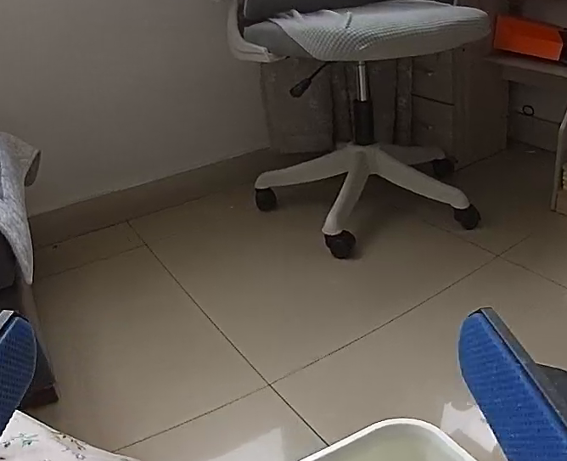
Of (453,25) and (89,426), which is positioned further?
(453,25)

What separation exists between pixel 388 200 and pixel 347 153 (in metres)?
0.171

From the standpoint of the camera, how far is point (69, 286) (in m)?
1.108

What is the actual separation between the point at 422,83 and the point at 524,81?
324 mm

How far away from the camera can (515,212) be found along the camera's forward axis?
48.66 inches

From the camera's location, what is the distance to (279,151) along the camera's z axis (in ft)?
5.044

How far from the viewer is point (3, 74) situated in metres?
1.081

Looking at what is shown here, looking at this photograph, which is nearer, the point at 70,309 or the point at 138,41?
the point at 70,309

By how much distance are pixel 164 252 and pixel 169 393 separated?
1.549 feet

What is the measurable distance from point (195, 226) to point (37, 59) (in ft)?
1.892

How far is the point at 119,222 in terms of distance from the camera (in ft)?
4.505

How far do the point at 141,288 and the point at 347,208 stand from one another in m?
0.482

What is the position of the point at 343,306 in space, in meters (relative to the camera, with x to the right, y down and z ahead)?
(0.114, 0.144, 0.990)

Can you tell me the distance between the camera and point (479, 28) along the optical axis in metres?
1.040

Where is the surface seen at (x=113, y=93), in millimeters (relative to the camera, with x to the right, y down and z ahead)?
(-432, -343, 1253)

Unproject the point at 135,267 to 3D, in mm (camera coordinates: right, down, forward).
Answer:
(-338, 89, 1171)

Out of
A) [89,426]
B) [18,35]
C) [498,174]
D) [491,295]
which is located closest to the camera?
[89,426]

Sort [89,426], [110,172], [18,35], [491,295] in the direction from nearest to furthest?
[89,426], [491,295], [18,35], [110,172]

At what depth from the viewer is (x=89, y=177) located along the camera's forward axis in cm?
130.1

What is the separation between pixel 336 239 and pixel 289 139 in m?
0.484

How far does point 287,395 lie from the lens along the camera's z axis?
79.8 cm

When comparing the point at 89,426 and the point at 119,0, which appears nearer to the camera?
the point at 89,426

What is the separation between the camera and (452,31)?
99.1 cm
